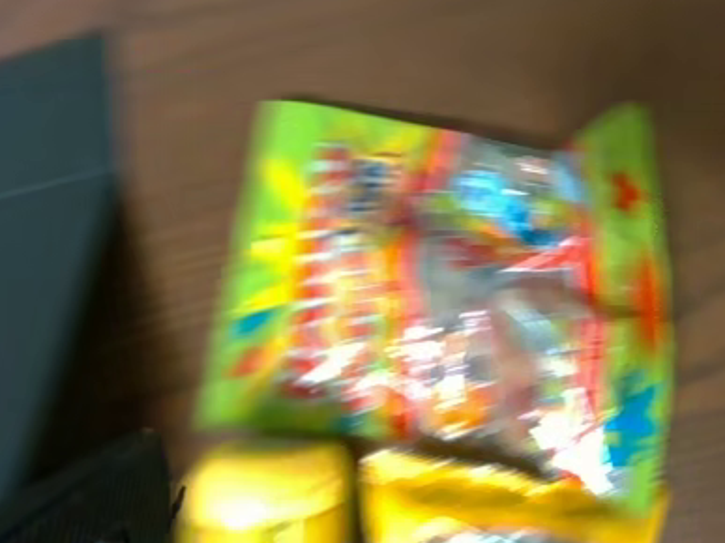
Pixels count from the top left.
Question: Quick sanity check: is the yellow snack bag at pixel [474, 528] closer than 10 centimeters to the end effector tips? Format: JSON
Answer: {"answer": false}

